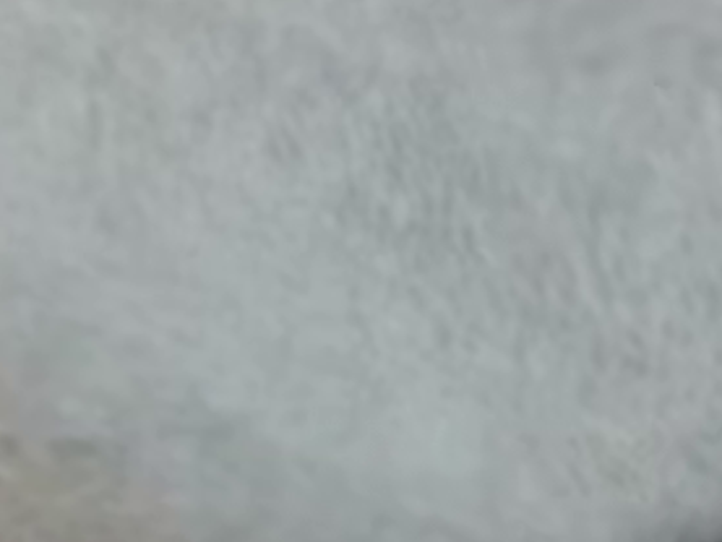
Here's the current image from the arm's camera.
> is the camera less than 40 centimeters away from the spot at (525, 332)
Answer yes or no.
Yes.
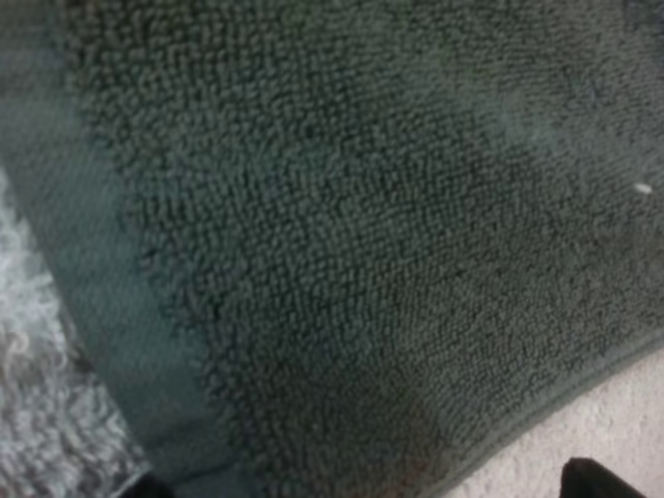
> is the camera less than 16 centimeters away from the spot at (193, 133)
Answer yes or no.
Yes.
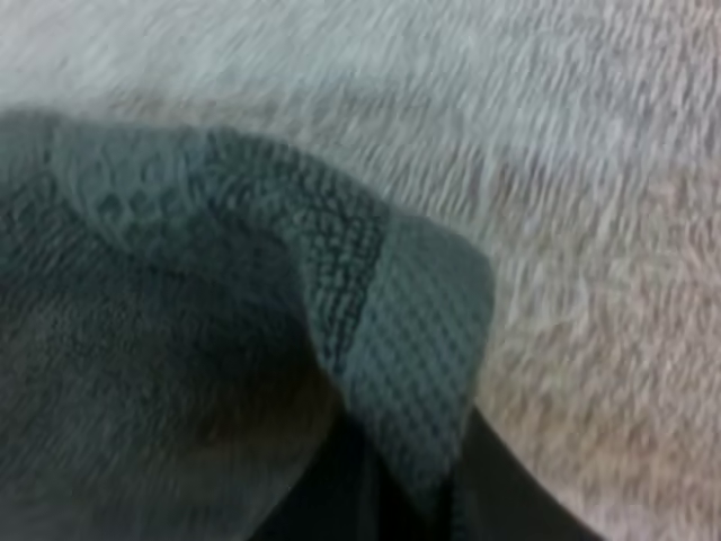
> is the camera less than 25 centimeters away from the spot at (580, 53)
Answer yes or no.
Yes.
